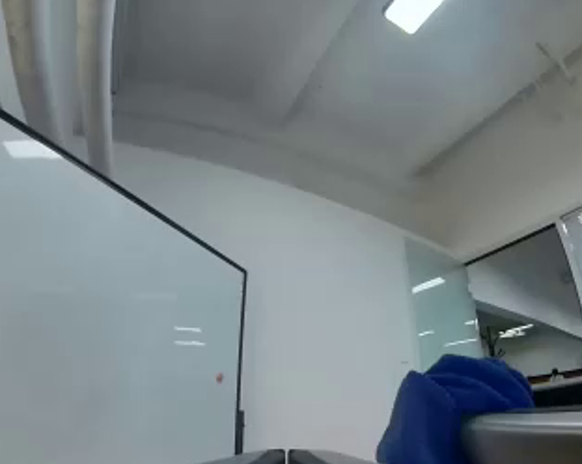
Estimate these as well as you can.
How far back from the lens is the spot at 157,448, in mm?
around 565 millimeters
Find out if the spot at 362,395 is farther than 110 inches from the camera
no
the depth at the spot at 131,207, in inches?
around 30.5 inches
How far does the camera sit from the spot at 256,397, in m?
around 1.161 meters
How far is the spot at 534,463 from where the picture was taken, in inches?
around 2.1 inches
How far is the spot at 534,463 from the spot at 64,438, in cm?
around 74.0 centimeters
